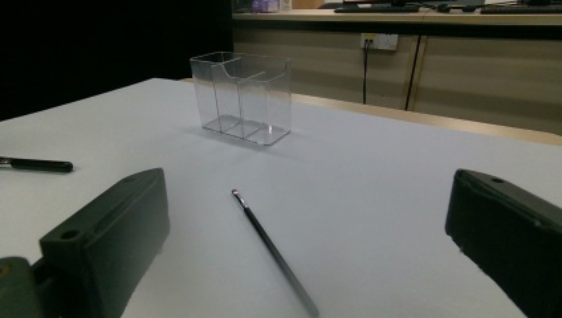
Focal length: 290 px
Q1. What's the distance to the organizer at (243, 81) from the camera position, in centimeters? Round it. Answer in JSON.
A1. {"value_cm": 34}

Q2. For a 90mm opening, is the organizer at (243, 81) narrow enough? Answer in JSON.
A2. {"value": false}

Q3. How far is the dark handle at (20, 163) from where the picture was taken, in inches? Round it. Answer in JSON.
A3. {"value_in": 13}

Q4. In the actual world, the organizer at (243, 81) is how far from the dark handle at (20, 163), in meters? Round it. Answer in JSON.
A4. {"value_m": 0.28}

